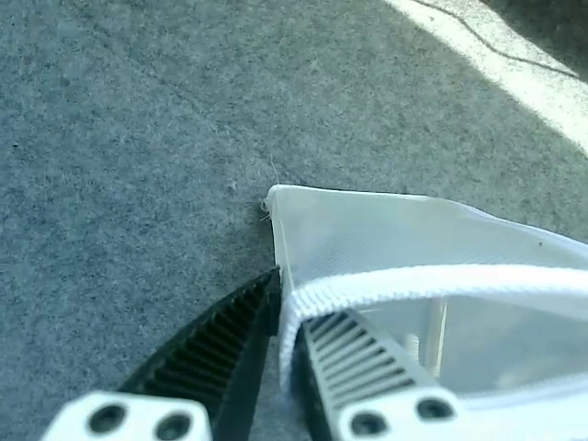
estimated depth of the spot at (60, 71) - 314 mm
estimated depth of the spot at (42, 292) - 291 mm
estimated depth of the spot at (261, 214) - 302 mm
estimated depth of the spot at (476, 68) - 321 mm
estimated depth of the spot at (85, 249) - 296 mm
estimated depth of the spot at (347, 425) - 71 mm
